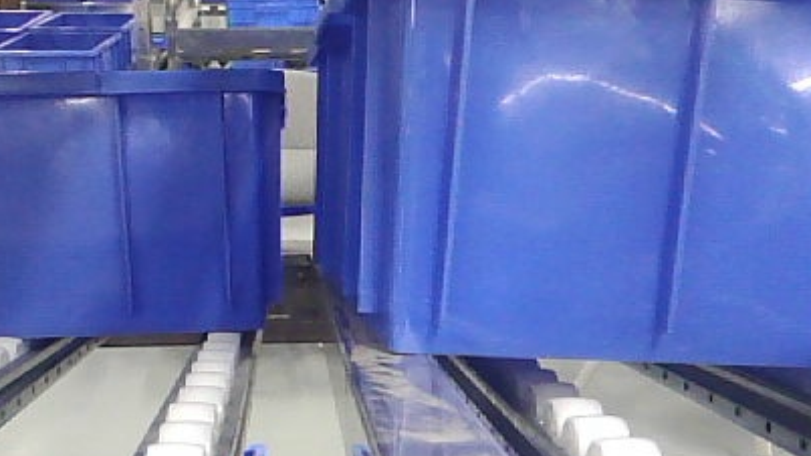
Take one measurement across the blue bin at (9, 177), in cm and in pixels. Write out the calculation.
Physical size: about 16.5 cm
Opposite edges: (7, 74), (14, 333)
Size in pixels = sqrt((14 - 7)^2 + (333 - 74)^2) = 259 px
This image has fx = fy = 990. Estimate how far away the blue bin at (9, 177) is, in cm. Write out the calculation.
Distance from the camera = focal length * physical size / size in pixels = 990 * 16.5 / 259 = 63.1 cm
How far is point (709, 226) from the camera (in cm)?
44.7
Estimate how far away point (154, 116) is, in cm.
62.9
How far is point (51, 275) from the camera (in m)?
0.65
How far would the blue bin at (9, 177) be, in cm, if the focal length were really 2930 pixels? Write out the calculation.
Distance from the camera = focal length * physical size / size in pixels = 2930 * 16.5 / 259 = 186.7 cm
